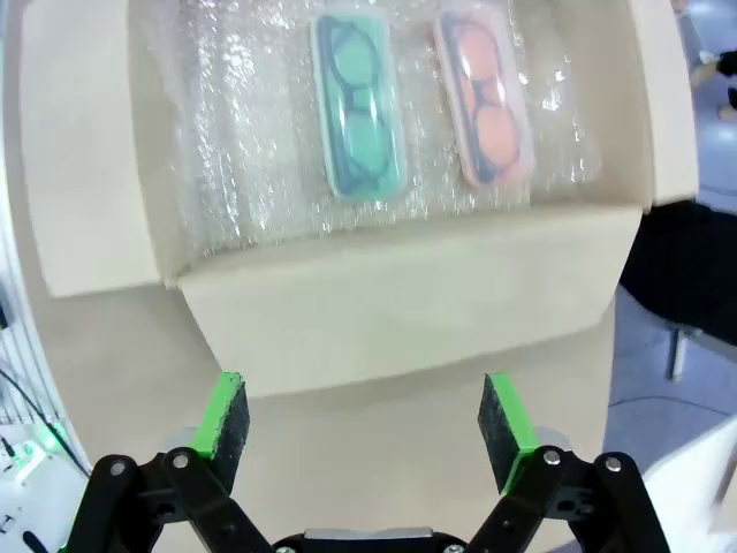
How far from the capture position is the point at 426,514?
42.6 centimetres

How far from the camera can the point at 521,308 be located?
0.312 m

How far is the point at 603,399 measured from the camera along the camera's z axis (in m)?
0.427

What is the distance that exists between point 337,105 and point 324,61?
0.041 metres

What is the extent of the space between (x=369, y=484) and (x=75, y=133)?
0.411m

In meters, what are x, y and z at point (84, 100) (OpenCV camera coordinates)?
(-0.183, -0.118, 0.205)

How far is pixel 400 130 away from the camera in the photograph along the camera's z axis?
0.324 m

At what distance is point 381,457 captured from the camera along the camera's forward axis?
0.399 meters

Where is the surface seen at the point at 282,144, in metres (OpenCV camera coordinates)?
(-0.069, -0.111, 0.314)

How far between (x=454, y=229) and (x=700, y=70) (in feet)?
6.498

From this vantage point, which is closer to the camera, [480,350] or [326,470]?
[480,350]

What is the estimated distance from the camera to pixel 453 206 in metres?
0.344

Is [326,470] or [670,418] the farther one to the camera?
[670,418]

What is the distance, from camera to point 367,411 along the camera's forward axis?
1.261 ft

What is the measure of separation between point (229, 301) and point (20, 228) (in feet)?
0.855

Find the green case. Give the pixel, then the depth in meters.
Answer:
(357, 101), 0.300 meters

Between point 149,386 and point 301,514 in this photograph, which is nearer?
point 149,386

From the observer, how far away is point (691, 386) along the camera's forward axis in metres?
1.544
